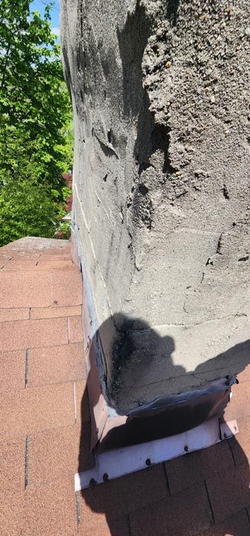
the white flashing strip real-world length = 0.59 metres
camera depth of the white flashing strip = 1.21 metres
